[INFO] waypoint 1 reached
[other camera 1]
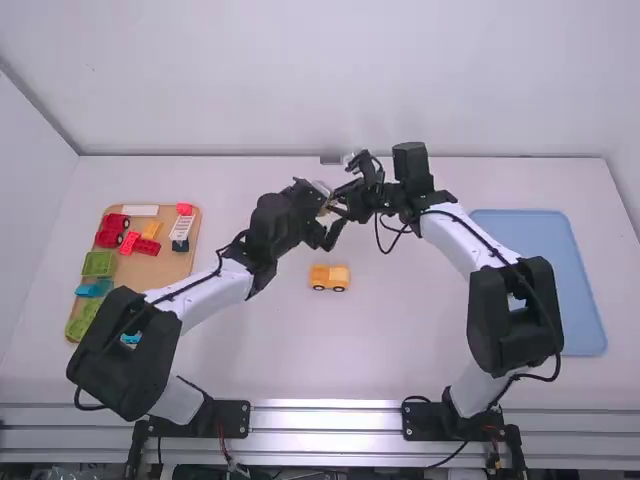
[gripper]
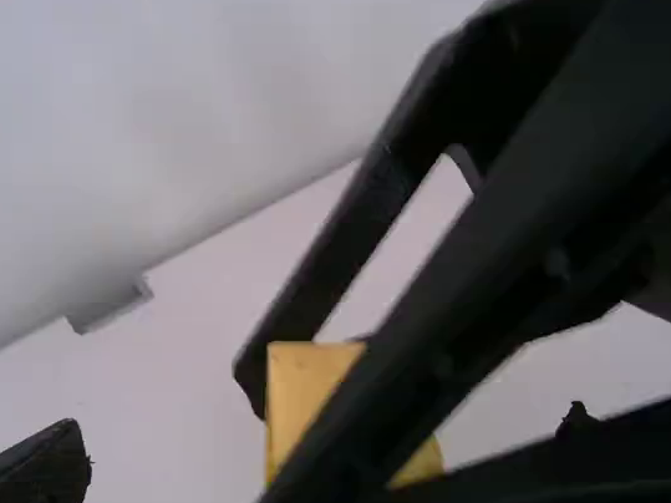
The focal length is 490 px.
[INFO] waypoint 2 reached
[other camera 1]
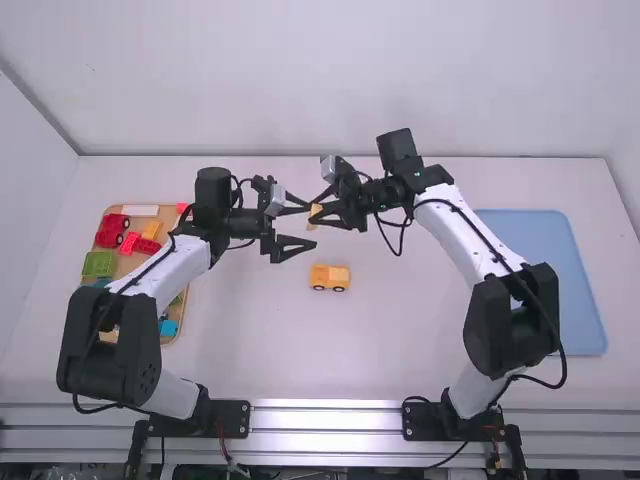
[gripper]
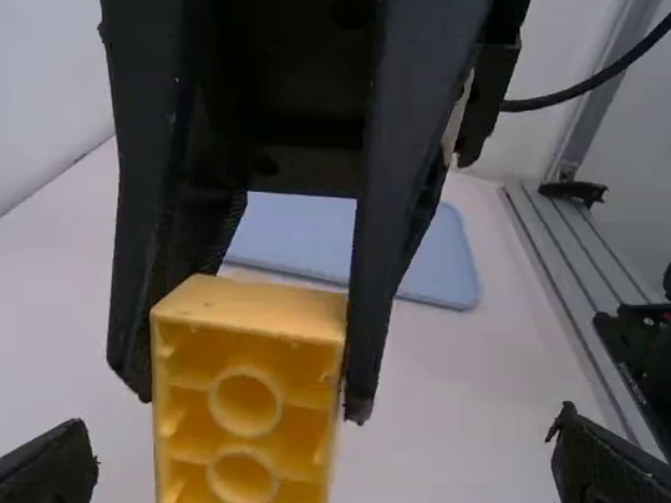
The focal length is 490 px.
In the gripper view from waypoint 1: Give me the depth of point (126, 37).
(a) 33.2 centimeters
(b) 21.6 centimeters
(a) 33.2 centimeters

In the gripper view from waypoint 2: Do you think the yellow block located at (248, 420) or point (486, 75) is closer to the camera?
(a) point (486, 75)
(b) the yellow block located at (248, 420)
(b) the yellow block located at (248, 420)

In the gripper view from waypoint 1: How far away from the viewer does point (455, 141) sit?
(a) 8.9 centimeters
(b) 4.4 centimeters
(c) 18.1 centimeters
(a) 8.9 centimeters

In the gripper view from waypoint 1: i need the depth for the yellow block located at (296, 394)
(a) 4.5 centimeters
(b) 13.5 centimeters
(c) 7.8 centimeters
(c) 7.8 centimeters

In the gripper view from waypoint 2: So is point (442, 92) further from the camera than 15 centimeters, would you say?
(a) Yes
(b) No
(b) No

